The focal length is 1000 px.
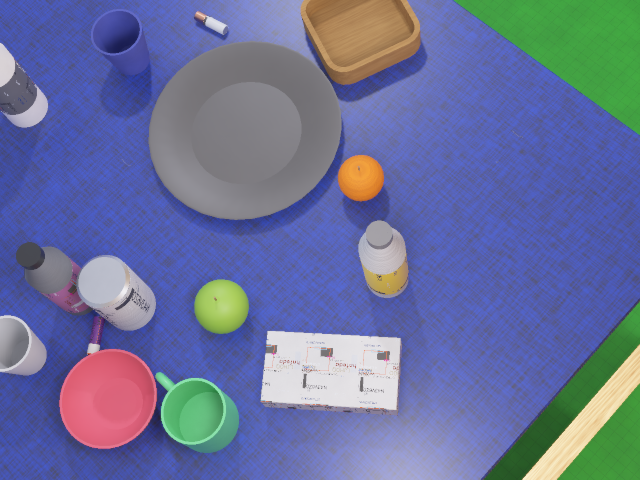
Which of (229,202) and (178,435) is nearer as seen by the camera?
(178,435)

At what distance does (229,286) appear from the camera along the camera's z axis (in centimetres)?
124.0

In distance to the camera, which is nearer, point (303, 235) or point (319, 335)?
point (319, 335)

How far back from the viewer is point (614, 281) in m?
1.242

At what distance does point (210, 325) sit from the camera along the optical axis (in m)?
1.235

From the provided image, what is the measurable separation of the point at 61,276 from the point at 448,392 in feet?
1.596

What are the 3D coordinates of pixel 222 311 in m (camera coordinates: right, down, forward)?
(-0.119, 0.087, 1.226)

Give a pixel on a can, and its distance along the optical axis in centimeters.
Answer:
[116, 292], 118.4 centimeters

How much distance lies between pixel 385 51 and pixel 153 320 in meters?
0.470

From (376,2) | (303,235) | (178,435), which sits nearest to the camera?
(178,435)

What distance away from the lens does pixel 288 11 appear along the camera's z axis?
1.422m

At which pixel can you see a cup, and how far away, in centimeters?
(18, 347), 130.2 centimeters

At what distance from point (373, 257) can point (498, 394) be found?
0.782 ft

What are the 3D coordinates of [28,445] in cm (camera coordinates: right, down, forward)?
(-36.7, 25.9, 126.2)

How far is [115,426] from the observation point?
1.252m

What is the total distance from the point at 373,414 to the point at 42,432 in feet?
1.374

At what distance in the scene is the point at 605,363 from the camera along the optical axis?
1.925m

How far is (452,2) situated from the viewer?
139.5 cm

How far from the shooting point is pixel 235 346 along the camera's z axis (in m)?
1.272
